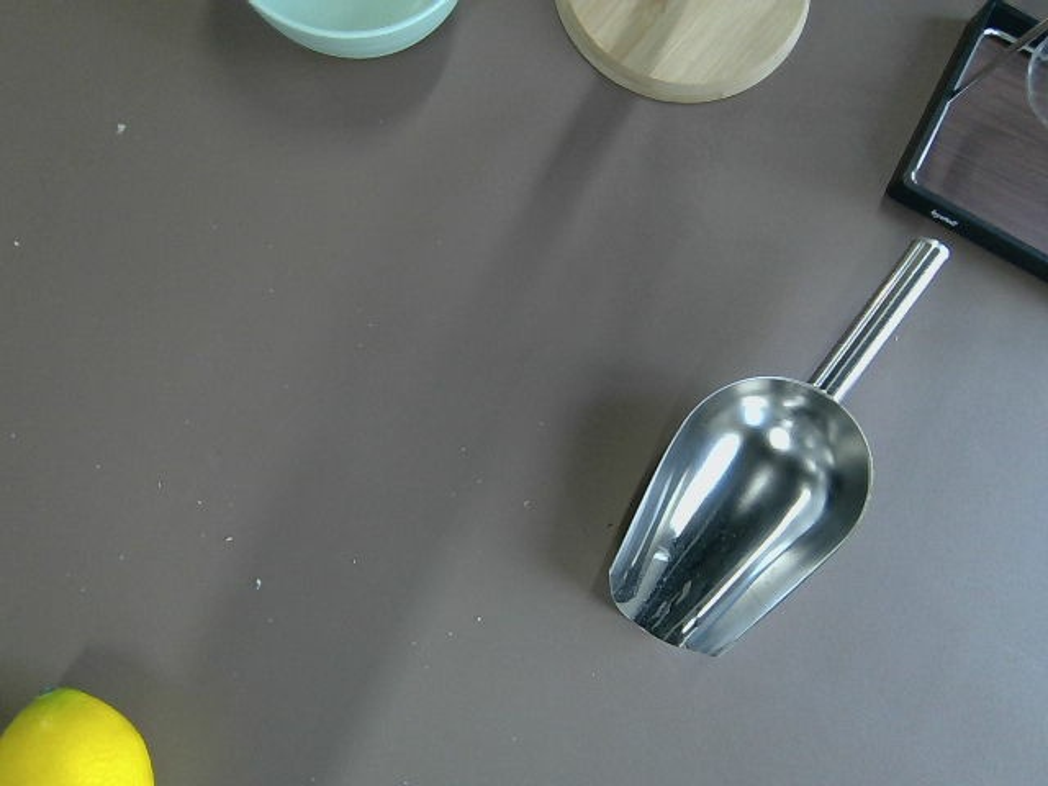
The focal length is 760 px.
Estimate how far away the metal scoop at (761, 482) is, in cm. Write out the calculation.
Real size: about 23.8 cm
Edge pixels: (645, 628), (947, 251)
Apparent size = sqrt((947 - 645)^2 + (628 - 251)^2) = 483 px
Depth = focal length * real size / apparent size = 760 * 23.8 / 483 = 37.4 cm
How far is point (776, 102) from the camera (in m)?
0.437
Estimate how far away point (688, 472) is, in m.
0.380
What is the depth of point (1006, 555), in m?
0.409
